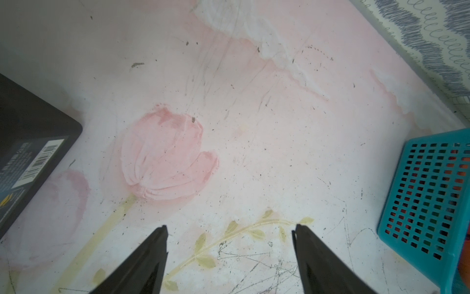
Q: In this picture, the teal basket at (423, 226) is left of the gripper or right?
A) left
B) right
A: B) right
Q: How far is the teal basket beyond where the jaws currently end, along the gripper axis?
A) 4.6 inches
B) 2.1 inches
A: A) 4.6 inches
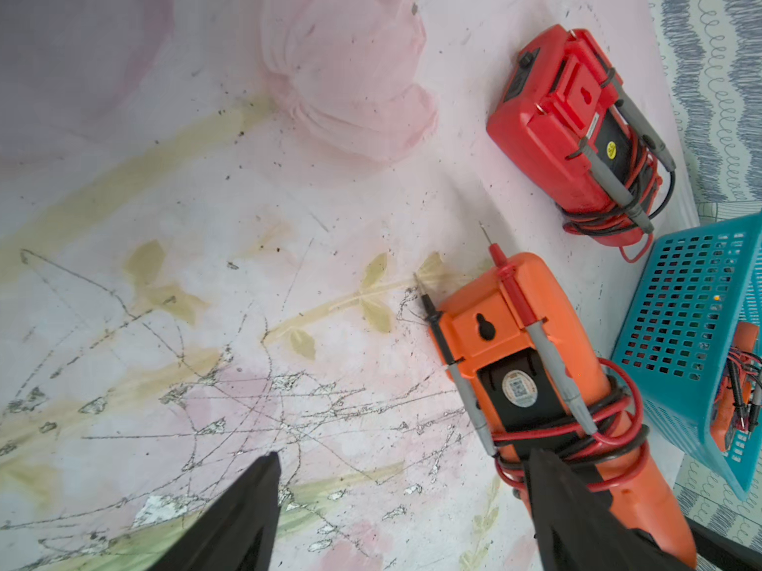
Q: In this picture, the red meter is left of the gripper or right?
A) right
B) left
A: A) right
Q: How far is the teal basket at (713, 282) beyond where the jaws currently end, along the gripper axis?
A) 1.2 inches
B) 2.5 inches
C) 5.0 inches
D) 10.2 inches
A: D) 10.2 inches
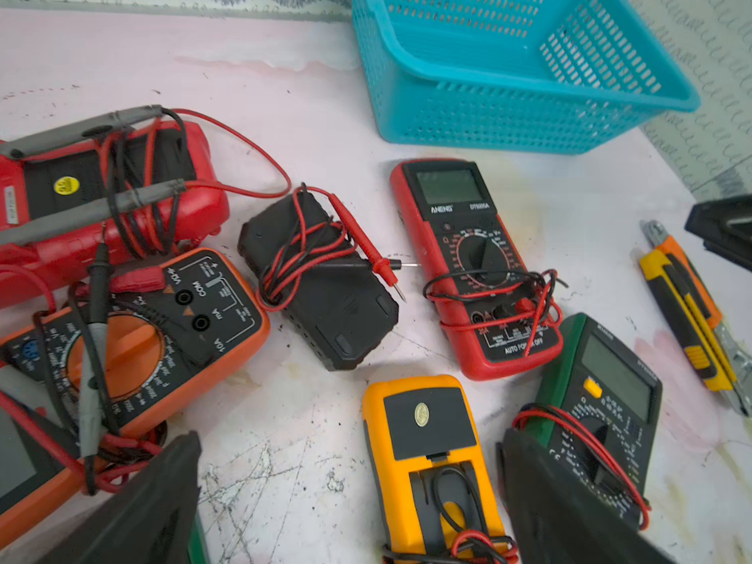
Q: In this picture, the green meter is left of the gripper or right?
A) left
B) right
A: B) right
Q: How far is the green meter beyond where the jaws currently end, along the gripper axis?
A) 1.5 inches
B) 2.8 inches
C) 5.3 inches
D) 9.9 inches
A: C) 5.3 inches
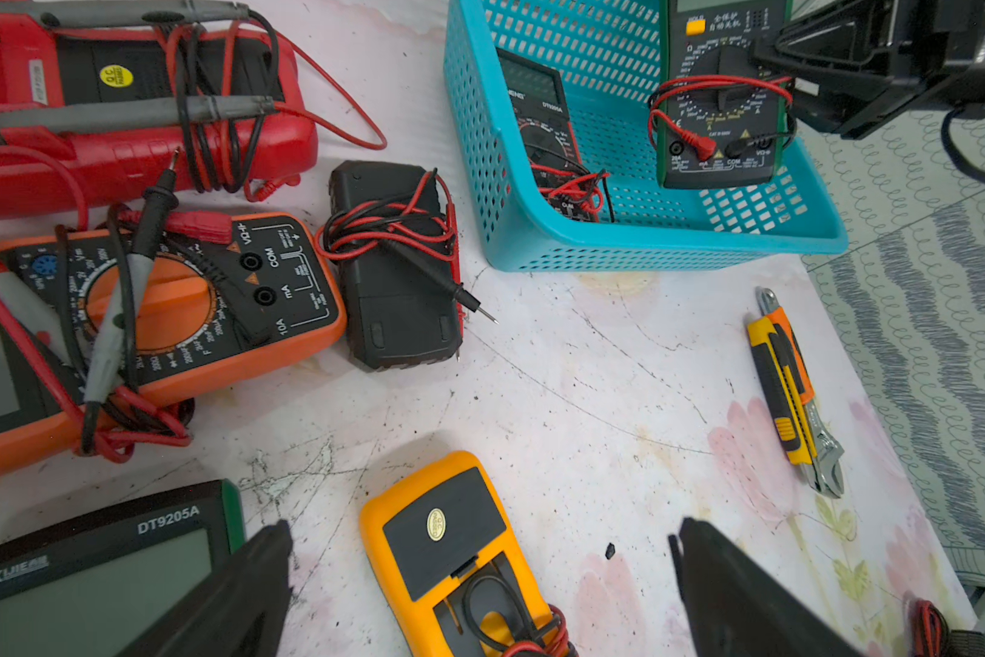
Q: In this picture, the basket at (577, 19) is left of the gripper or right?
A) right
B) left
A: A) right
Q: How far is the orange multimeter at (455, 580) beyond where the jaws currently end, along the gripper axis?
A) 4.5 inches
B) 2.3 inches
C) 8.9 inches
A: B) 2.3 inches
